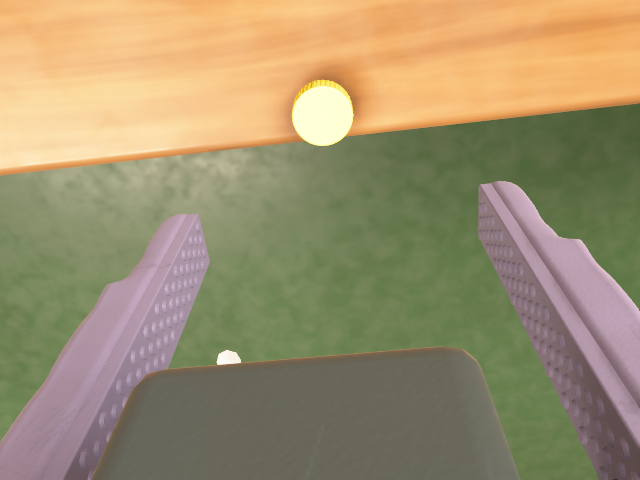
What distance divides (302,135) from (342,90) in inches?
1.31

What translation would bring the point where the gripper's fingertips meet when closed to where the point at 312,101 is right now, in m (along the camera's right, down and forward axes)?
(-0.010, -0.071, 0.141)

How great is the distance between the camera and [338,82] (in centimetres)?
32.0

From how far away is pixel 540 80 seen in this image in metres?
0.319

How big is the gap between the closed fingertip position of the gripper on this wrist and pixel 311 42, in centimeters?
17.6

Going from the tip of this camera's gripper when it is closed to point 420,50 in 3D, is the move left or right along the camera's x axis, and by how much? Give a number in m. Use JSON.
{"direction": "right", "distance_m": 0.049}

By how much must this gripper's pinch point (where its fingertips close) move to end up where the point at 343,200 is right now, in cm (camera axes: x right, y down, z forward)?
(4.3, -7.7, 100.5)

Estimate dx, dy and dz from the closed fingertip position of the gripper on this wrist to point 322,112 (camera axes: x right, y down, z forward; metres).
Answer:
(-0.004, -0.065, 0.144)

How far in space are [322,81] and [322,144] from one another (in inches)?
1.35

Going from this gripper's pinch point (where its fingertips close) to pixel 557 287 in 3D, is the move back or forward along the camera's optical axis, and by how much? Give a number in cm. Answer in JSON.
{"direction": "back", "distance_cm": 5.7}

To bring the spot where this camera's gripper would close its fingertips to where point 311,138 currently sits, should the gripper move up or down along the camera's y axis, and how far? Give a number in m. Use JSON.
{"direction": "up", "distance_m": 0.052}

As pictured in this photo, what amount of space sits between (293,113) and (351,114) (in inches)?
1.26

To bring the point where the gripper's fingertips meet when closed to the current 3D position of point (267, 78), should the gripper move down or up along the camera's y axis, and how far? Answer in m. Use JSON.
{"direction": "up", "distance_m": 0.086}

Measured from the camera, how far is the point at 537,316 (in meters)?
0.115

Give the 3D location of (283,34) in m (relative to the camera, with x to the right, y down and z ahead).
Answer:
(-0.020, -0.111, 0.308)

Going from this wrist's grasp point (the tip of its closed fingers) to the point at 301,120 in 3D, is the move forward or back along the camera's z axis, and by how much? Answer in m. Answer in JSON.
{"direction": "forward", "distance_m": 0.146}

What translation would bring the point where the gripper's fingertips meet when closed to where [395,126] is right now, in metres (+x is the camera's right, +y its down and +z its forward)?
(0.039, -0.062, 0.164)

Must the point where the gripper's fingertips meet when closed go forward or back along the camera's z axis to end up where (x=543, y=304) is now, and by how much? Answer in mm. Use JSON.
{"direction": "back", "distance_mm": 56}

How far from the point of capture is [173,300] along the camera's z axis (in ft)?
0.448

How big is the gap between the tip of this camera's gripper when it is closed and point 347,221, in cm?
103.0
